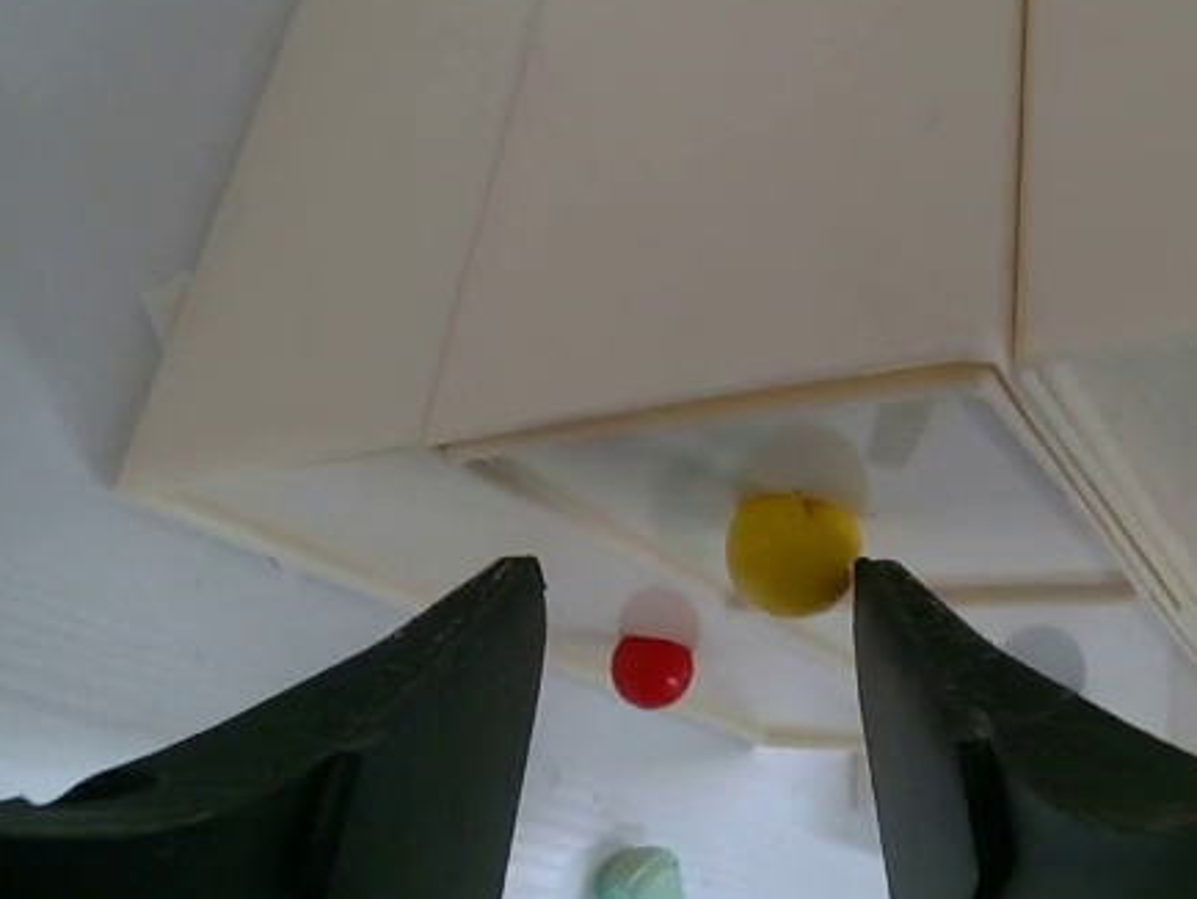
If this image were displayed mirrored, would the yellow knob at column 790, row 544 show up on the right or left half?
Left.

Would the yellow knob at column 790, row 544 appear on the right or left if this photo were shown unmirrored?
Right.

